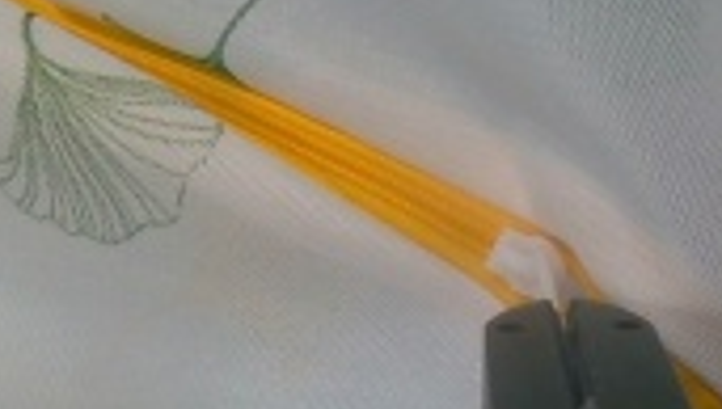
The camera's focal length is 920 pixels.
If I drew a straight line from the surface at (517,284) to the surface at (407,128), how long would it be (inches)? 1.6
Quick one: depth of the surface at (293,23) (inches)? 6.9
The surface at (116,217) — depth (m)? 0.180
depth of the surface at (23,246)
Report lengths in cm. 18.6
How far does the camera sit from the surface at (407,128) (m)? 0.162
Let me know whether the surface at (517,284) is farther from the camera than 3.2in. yes
